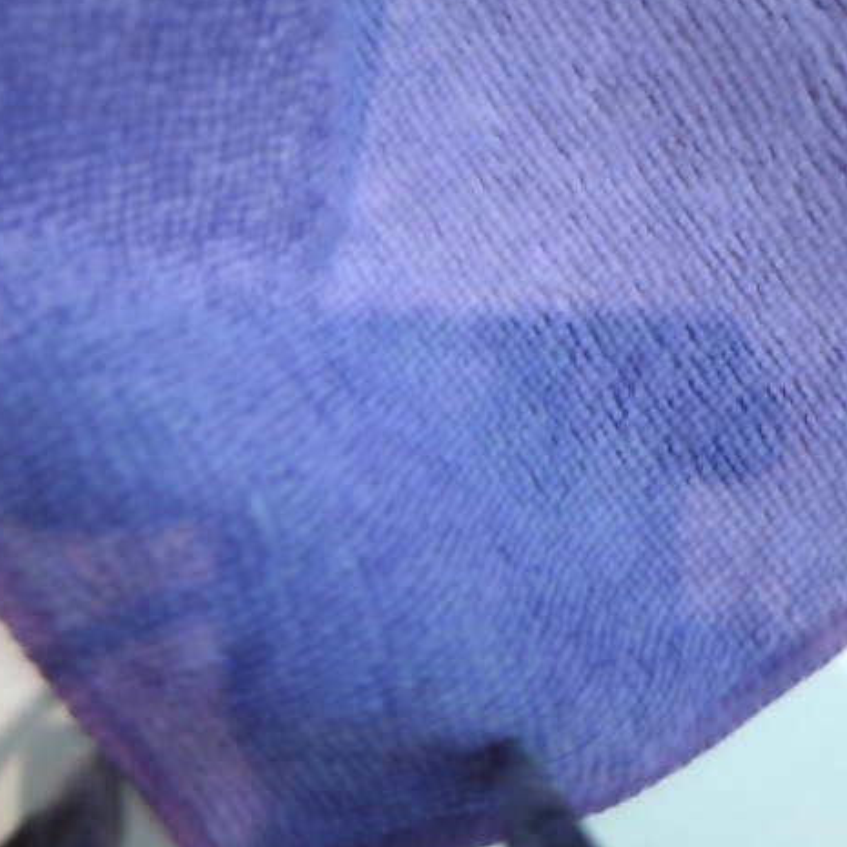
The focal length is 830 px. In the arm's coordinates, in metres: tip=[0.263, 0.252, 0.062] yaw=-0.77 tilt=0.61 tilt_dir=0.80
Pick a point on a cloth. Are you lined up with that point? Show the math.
Cloth: pixel (396, 381)
Spot straight below the gripper: (326, 710)
Offset right in the picture ≈ 0.008 m
Offset up in the picture ≈ 0.044 m
Picture right, in the arm's axes = (cos(yaw), sin(yaw)) = (cos(-0.77), sin(-0.77)) = (0.718, -0.696)
Picture up, in the arm's axes = (-sin(yaw), cos(yaw)) = (0.696, 0.718)
Move = offset right × picture right + offset up × picture up = 0.008 × (0.718, -0.696) + 0.044 × (0.696, 0.718) = (0.036, 0.026) m
New position = tip + move = (0.263, 0.252) + (0.036, 0.026) = (0.299, 0.278) m
Distance to move = √(0.036² + 0.026²) = 0.044 m
Lined up (within 0.02 m)? 0.044 ≥ 0.02, so no
